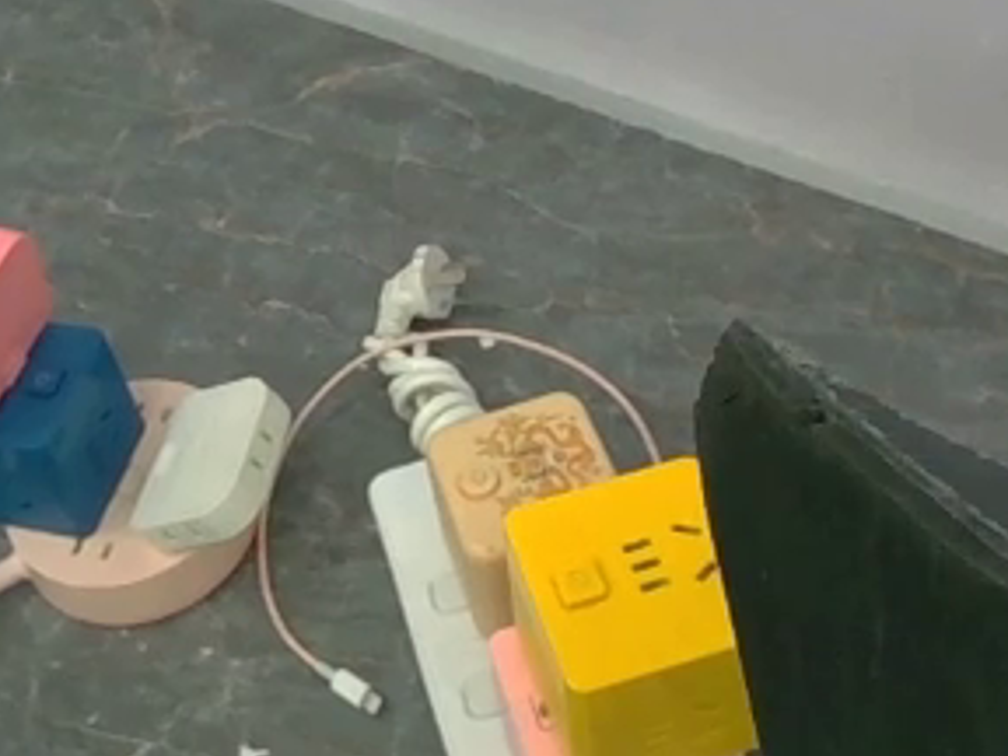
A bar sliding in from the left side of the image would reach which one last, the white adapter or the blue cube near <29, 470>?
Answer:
the white adapter
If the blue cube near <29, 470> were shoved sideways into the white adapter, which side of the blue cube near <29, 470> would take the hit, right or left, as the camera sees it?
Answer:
right
